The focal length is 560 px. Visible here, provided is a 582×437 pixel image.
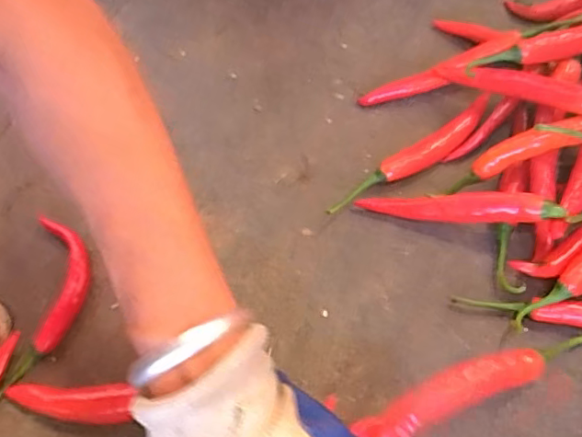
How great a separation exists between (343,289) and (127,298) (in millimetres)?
161

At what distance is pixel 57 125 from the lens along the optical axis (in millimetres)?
265

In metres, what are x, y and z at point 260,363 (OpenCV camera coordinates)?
(-0.013, 0.065, 0.260)

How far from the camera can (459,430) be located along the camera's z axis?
33.0 cm

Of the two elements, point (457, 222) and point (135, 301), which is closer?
point (135, 301)

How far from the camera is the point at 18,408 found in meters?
0.379

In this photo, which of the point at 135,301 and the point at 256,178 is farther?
the point at 256,178

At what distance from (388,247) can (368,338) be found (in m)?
0.063

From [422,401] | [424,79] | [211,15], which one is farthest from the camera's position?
[211,15]

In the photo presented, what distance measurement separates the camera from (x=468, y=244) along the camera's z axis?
37.7 cm

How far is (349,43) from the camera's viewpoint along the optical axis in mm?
460

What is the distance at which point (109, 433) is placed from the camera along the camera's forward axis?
14.28 inches

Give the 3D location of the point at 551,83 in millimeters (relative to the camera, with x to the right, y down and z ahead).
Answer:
(178, -92, 362)

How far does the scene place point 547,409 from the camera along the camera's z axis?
32.6 cm

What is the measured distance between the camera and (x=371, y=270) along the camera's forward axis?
378mm

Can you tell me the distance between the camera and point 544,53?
1.223ft

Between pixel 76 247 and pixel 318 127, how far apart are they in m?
0.191

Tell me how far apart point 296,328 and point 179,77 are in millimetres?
239

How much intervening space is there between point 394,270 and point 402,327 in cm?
3.8

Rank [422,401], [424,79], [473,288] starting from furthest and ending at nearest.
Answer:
[424,79]
[473,288]
[422,401]

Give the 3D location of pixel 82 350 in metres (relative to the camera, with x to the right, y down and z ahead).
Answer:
(-0.134, 0.085, 0.393)

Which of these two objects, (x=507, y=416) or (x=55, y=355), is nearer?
(x=507, y=416)

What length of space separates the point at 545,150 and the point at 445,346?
0.144 metres
